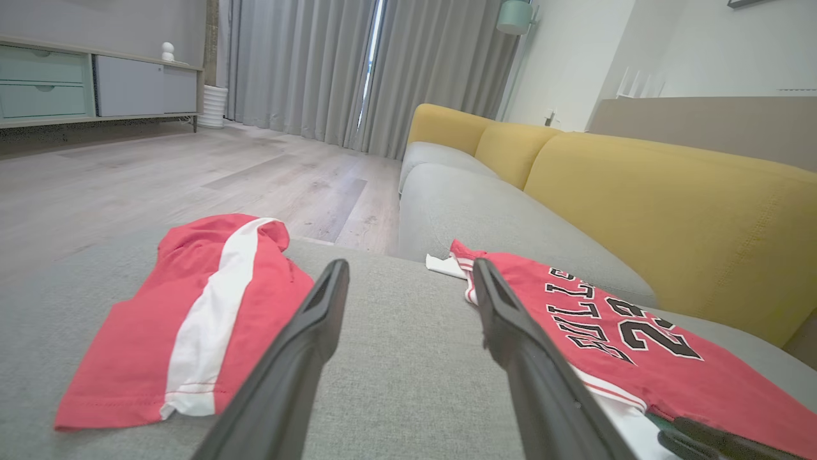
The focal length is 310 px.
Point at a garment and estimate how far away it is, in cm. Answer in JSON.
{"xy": [182, 339], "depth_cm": 19.6}
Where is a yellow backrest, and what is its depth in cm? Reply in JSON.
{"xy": [702, 214], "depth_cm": 69.2}
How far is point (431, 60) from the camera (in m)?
3.26
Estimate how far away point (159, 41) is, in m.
2.27
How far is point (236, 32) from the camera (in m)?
3.11
